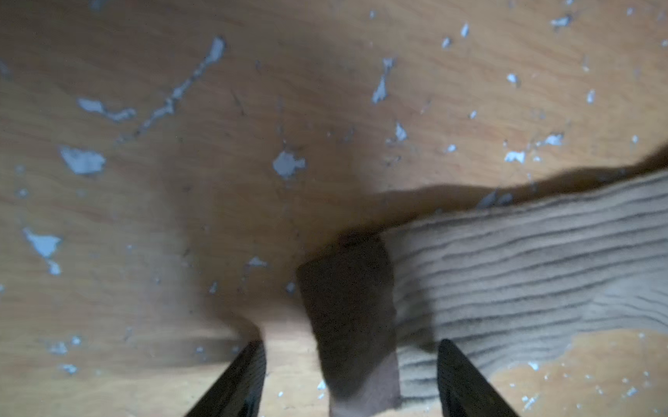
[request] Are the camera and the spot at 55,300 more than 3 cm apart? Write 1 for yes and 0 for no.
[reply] 1
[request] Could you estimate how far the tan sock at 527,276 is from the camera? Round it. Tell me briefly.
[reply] The depth is 11 cm.
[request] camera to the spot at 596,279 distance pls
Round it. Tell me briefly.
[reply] Roughly 11 cm from the viewpoint.
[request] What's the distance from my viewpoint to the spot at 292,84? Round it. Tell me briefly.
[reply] Estimated at 7 cm.
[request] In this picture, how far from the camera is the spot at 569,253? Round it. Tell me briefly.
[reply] 11 cm or so.
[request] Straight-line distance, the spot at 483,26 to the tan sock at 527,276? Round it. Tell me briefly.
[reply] My estimate is 9 cm.
